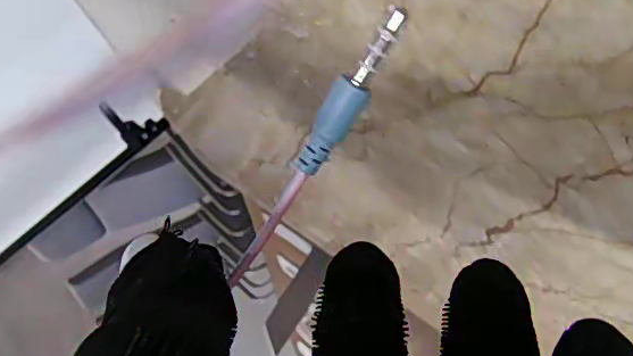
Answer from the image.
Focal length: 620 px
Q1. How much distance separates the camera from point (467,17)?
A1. 0.217 metres

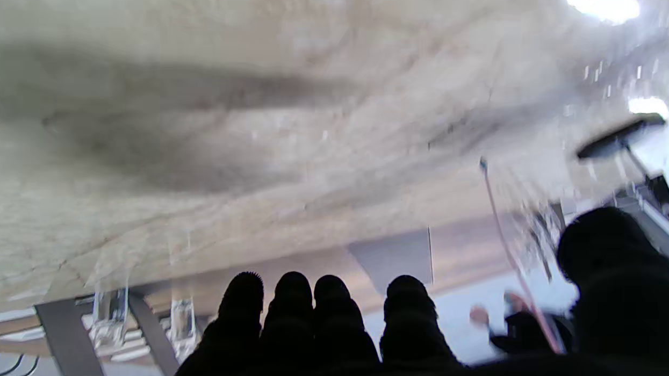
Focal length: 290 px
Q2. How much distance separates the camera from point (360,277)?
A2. 0.560 metres

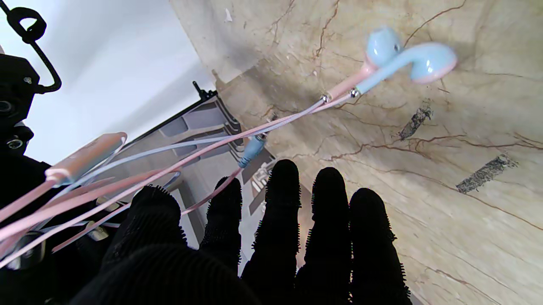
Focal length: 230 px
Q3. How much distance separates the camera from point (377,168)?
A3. 0.255 metres

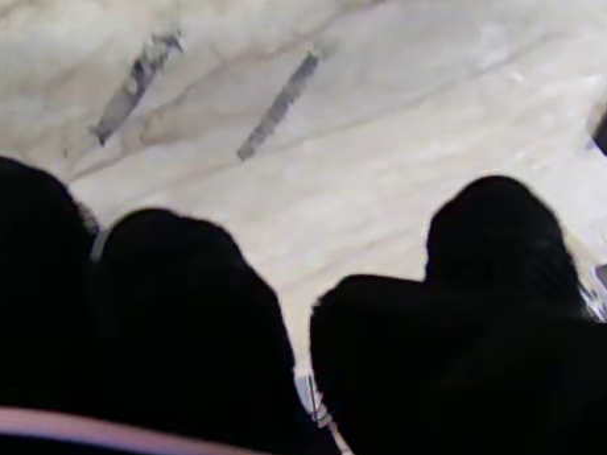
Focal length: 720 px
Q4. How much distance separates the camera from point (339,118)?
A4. 0.256 metres

